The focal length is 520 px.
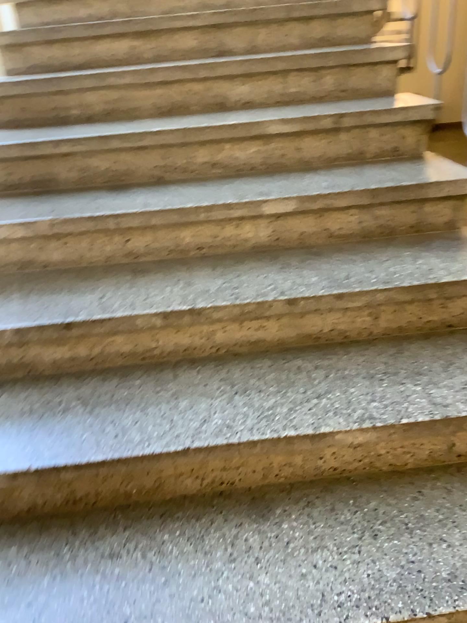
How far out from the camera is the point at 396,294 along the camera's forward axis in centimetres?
132

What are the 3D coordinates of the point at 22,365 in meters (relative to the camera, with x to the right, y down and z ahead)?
(-0.55, 0.16, 1.35)

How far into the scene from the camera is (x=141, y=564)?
3.32 feet

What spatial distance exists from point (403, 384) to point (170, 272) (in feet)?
2.26

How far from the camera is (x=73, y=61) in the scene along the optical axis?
210cm

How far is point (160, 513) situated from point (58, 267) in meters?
0.79

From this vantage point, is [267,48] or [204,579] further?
[267,48]

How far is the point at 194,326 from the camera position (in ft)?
4.35

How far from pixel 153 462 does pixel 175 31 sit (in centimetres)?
178

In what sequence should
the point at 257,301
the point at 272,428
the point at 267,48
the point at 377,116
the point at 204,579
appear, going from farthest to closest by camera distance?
the point at 267,48 > the point at 377,116 > the point at 257,301 > the point at 272,428 > the point at 204,579

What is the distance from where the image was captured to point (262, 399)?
46.5 inches

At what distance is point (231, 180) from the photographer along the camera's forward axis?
5.56ft

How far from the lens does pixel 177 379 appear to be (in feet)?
4.19

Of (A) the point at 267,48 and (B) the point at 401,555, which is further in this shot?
(A) the point at 267,48

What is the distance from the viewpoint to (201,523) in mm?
1090

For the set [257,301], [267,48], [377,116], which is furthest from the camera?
[267,48]

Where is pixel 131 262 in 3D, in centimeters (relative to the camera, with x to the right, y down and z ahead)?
(-30, -13, 156)

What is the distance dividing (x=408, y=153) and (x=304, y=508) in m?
1.21

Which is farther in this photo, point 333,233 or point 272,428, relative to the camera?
point 333,233

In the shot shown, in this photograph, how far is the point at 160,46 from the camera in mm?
2119

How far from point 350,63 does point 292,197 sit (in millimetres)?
727

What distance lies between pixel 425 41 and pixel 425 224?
610mm

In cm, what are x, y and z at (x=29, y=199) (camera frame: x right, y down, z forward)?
(-65, -33, 165)
